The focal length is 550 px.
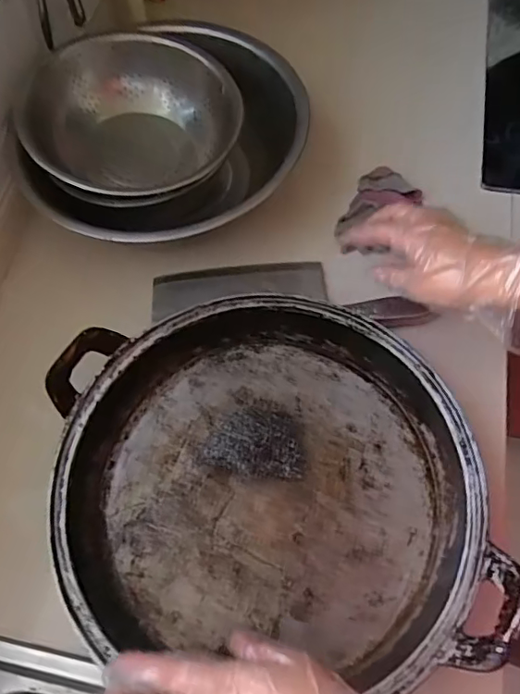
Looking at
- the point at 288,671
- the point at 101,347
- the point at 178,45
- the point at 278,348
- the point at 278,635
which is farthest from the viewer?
the point at 178,45

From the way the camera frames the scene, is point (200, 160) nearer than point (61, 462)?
No

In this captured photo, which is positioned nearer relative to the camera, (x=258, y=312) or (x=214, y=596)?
(x=214, y=596)

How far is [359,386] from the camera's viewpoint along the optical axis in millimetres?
526

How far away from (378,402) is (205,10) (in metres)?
0.723

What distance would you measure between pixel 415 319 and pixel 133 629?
376 mm

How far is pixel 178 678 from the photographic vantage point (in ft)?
1.155

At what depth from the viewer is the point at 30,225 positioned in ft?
1.933

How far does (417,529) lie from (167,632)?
22.4 cm

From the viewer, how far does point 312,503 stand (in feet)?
1.572

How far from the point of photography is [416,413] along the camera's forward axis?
1.626 feet

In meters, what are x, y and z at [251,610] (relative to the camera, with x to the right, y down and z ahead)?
(-0.007, 0.215, 0.445)

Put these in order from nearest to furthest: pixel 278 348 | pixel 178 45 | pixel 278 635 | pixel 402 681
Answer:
pixel 402 681 → pixel 278 635 → pixel 278 348 → pixel 178 45

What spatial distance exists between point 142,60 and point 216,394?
408mm

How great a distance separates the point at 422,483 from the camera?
484mm

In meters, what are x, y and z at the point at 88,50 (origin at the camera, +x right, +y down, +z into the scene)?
(-0.194, -0.335, 0.616)

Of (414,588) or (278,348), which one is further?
(278,348)

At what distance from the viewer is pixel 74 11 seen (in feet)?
2.190

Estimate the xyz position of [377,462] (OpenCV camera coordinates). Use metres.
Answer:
(0.106, 0.104, 0.492)

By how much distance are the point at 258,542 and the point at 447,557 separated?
0.153 metres

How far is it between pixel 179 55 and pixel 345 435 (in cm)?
46.9

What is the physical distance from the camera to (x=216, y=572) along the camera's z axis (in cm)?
45.9

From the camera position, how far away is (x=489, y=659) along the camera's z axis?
0.359 m
